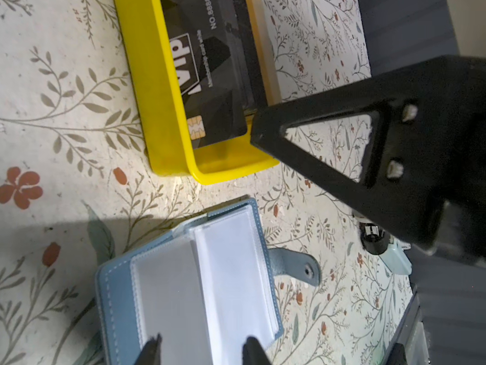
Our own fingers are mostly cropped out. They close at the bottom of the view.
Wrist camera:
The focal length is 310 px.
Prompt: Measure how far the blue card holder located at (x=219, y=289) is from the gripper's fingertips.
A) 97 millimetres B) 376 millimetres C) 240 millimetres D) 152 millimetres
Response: A)

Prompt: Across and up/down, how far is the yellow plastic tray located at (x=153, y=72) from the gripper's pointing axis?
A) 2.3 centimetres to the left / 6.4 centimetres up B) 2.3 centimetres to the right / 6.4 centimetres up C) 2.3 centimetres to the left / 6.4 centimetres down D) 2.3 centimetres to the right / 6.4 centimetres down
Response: A)

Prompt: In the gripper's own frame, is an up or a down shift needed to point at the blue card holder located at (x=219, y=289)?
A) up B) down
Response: B)

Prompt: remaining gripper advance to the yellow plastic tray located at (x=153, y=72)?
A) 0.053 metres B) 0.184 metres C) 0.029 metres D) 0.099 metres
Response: D)

